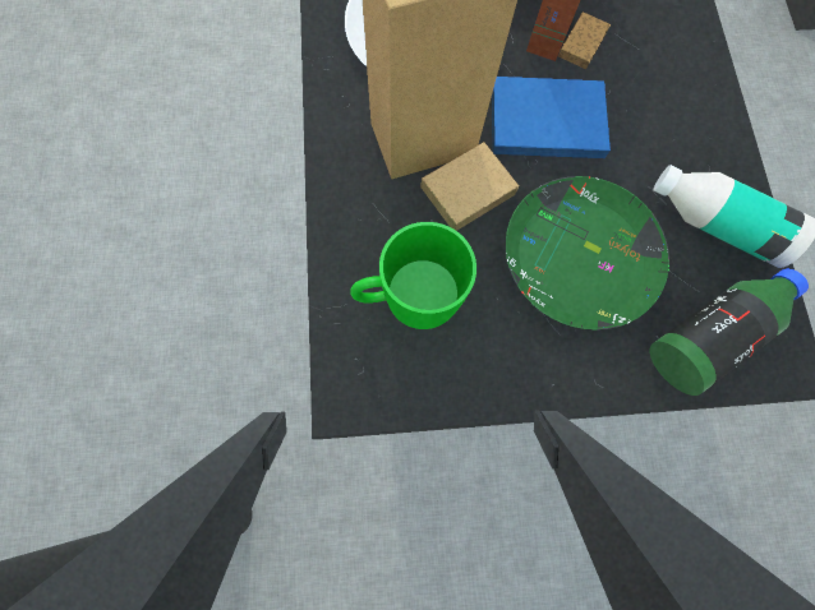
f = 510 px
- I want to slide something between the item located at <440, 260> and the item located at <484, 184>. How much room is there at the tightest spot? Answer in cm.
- ~3.8 centimeters
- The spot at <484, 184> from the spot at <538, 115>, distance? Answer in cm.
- ~11.1 centimeters
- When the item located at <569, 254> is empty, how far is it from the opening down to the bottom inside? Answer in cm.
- ~1.8 centimeters
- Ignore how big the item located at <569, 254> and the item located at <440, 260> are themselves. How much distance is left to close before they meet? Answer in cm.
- ~5.0 centimeters
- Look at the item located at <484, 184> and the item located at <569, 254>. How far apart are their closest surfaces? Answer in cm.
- ~1.4 centimeters
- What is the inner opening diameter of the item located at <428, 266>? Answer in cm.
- ~8.1 centimeters
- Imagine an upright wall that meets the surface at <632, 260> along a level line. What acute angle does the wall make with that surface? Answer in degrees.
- ~90°
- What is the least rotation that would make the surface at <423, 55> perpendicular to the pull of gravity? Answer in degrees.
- ~90°
